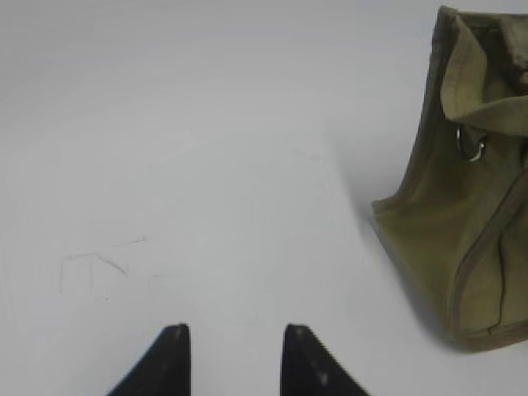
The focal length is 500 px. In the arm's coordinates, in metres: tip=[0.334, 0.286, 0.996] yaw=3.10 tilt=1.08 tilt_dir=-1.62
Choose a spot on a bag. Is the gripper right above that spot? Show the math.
Bag: at (469, 225)
Spot straight below the gripper: below the image
Gap right in the image: about 0.151 m
Gap up in the image: about 0.157 m
Image right, in the arm's axes = (cos(yaw), sin(yaw)) = (cos(3.10), sin(3.10)) = (-0.999, 0.042)
Image up, in the arm's axes = (-sin(yaw), cos(yaw)) = (-0.042, -0.999)
Move = gap right * image right + gap up * image up = 0.151 * (-0.999, 0.042) + 0.157 * (-0.042, -0.999) = (-0.157, -0.151) m
Target = tip + move = (0.334, 0.286) + (-0.157, -0.151) = (0.177, 0.135) m
Distance to move = sqrt((-0.157)^2 + (-0.151)^2) = 0.218 m
Lined up (within 0.02 m)? 0.218 >= 0.02, so no
